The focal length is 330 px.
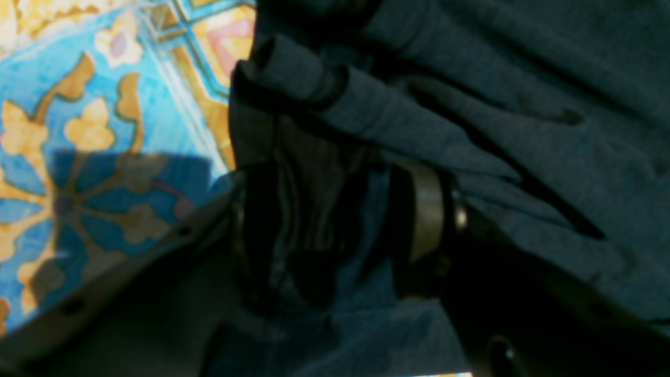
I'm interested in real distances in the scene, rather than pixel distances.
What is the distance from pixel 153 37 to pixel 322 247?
0.086 m

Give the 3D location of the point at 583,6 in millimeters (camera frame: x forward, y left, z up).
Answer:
(138, -106, 78)

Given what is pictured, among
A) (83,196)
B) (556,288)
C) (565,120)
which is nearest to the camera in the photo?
(556,288)

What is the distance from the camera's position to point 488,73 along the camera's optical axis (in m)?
0.125

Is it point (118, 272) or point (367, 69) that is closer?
point (118, 272)

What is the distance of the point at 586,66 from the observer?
133 mm

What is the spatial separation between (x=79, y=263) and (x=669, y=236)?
0.257 meters

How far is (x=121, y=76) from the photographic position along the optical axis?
10.4 centimetres

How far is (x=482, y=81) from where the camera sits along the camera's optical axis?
124 mm

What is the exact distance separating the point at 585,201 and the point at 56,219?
0.201m

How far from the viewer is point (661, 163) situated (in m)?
0.154

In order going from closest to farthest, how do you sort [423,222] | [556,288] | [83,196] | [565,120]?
1. [556,288]
2. [423,222]
3. [83,196]
4. [565,120]

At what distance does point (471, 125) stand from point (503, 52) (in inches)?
1.30

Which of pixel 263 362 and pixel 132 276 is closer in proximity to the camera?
pixel 132 276

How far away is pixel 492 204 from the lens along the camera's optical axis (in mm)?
135

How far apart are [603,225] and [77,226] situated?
210 millimetres

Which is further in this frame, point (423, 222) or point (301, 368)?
point (301, 368)

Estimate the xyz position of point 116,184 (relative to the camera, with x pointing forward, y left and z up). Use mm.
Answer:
(105, 69, 1)

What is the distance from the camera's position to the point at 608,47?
14.3cm

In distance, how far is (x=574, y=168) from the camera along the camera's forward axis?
0.138m

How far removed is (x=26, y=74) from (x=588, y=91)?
0.205 m

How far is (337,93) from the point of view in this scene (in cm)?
10.1

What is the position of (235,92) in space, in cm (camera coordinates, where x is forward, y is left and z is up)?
(11.2, 3.3, 3.2)
